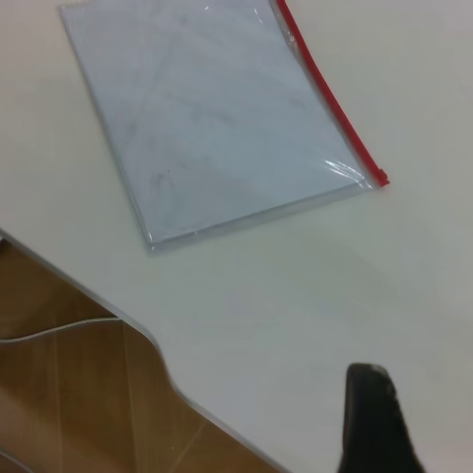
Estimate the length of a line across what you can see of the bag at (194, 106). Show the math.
True size: about 23.3 cm
Endpoints: (108, 139), (313, 62)
Size in pixels = sqrt((313 - 108)^2 + (139 - 62)^2) = 219 px
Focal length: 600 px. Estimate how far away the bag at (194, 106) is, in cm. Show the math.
Distance from the camera = focal length * true size / size in pixels = 600 * 23.3 / 219 = 63.8 cm
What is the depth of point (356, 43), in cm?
66.4
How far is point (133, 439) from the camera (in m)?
1.257
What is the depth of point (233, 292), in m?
0.504
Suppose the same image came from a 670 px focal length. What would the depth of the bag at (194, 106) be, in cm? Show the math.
Distance from the camera = focal length * true size / size in pixels = 670 * 23.3 / 219 = 71.3 cm
